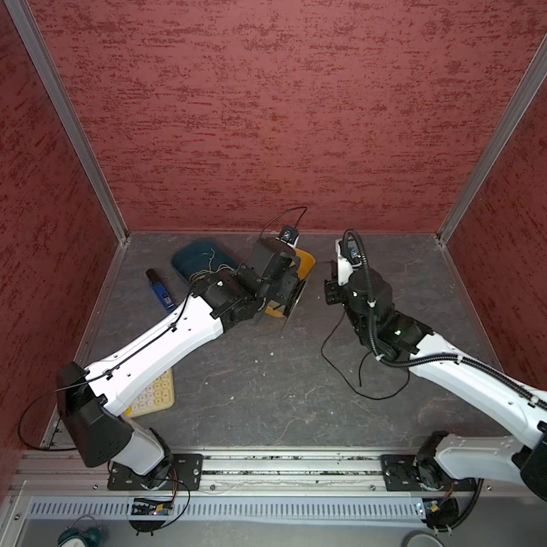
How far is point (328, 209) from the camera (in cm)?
117.5
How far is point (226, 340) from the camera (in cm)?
97.1
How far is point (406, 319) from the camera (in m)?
0.580
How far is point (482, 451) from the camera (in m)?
0.552
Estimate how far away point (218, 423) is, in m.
0.831
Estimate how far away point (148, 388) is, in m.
0.860
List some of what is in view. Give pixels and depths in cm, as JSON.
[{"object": "teal plastic bin", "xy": [195, 258], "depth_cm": 114.9}]
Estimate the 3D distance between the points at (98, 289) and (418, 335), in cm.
100.7
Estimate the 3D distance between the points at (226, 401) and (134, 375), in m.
0.484
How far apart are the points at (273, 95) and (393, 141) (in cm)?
37.5
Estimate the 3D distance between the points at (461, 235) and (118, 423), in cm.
118.0
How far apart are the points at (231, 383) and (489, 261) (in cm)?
85.4
